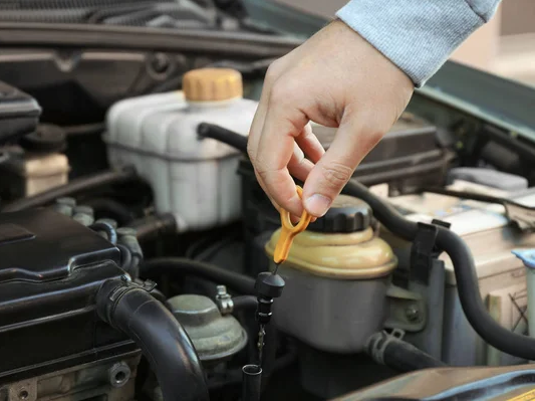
I'm wondering whether the coolant reservoir at (181,147) is less wide than 30 cm. Format: JSON

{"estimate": true}

How far would I have to move to get from the coolant reservoir at (181,147) to the reservoir cap at (344,216) in a straight line, in centimeters? Format: JSON

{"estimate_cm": 24.8}

Please, the length of the reservoir cap at (344,216), in centimeters? Format: JSON

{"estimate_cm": 5.8}

